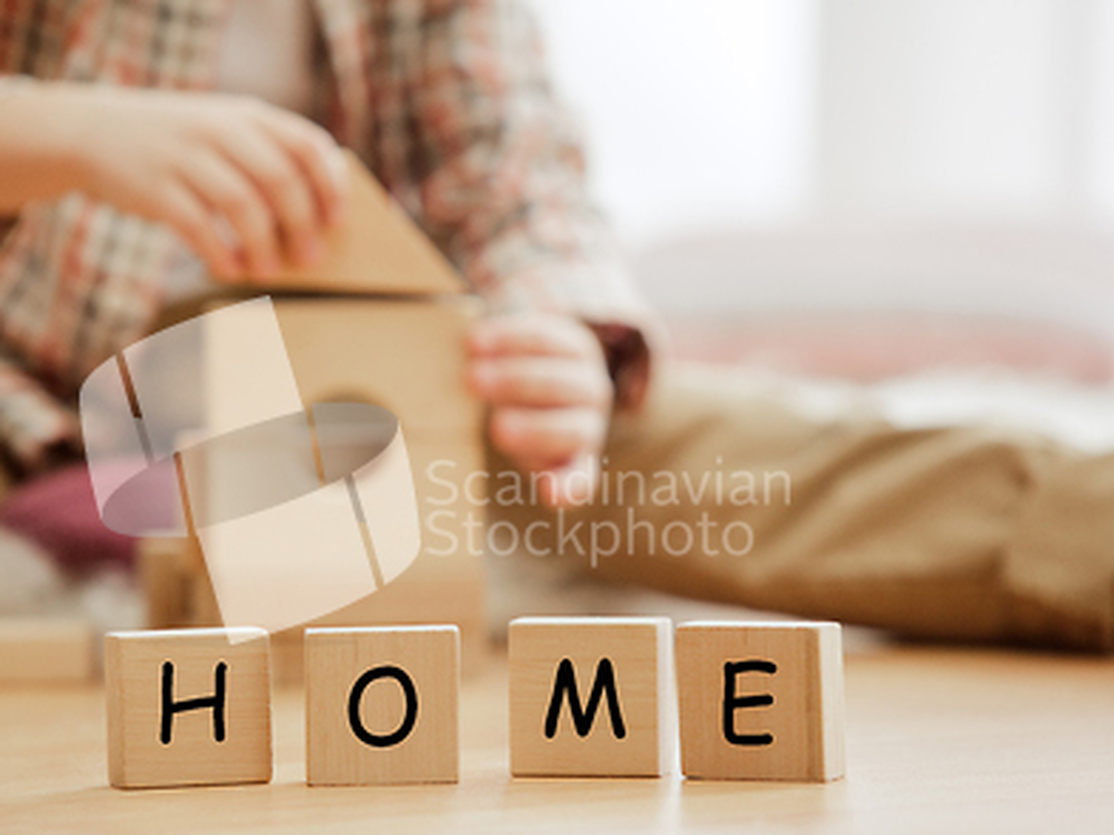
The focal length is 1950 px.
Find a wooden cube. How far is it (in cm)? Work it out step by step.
Location: (188, 705)
Edges: (106, 702), (268, 711)
Apparent size = sqrt((268 - 106)^2 + (711 - 702)^2) = 162 px
Physical size: about 4.0 cm
Distance = focal length * physical size / apparent size = 1950 * 4.0 / 162 = 48.1 cm
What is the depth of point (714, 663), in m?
0.482
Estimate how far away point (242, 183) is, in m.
0.607
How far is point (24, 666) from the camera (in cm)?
64.3
